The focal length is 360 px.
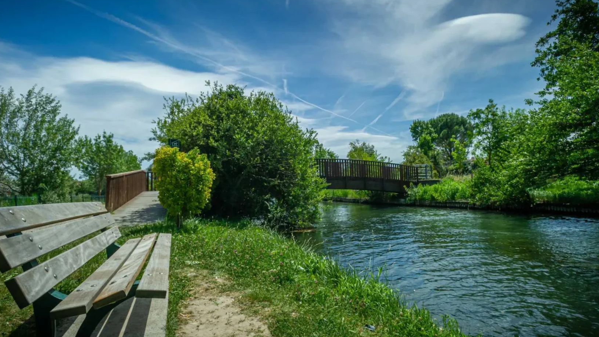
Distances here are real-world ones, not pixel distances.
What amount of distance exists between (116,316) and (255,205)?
31.2 ft

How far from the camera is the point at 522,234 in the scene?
11444mm

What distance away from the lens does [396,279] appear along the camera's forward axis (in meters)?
6.76

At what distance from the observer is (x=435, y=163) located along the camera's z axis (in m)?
42.5

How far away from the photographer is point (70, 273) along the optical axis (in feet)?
7.86

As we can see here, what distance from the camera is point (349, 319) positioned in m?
3.59

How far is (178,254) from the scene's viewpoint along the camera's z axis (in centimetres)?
575

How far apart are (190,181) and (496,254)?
300 inches

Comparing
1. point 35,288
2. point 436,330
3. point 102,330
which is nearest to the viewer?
point 35,288

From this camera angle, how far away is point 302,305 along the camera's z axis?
385 cm

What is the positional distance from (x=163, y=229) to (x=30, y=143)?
19.7 metres

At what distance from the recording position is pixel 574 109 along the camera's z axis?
1324 cm

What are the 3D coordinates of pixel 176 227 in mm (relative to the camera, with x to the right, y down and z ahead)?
(-2789, 1334, 8278)

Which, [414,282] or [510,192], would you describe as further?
[510,192]

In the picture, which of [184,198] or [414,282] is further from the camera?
[184,198]

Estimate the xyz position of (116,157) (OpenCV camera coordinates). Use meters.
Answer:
(-19.94, -1.21, 40.04)

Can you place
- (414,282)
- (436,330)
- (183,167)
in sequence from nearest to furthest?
(436,330)
(414,282)
(183,167)

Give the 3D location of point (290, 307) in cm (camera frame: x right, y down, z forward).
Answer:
(-9, 143, 376)

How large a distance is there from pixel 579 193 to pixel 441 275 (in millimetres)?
13224

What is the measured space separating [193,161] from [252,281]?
191 inches

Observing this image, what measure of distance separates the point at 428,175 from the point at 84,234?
27.4m

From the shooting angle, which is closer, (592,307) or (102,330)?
(102,330)

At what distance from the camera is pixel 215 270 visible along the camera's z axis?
16.6 feet
